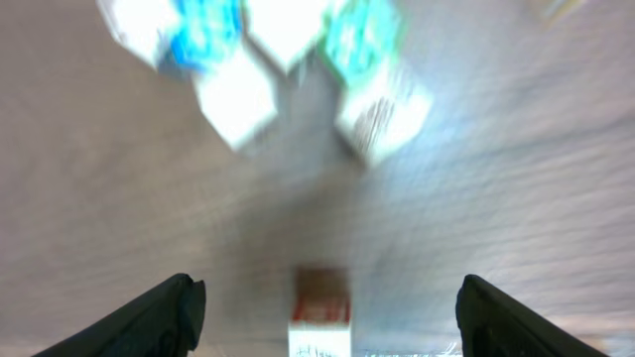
Prompt: What is the depth value of point [319, 220]?
Response: 7.3in.

Prompt: i need the depth for point [84, 212]
Response: 8.0in.

Prompt: how much behind point [366, 19] is point [317, 195]
Response: 1.4in.

Prompt: What distance is point [28, 62] from the camera at?
Response: 8.2in.

Prompt: From point [319, 220], how far is point [317, 195]?
Response: 0.6in.

Prompt: Any idea how far point [84, 212] is from point [366, 19]?
Response: 8.0in.

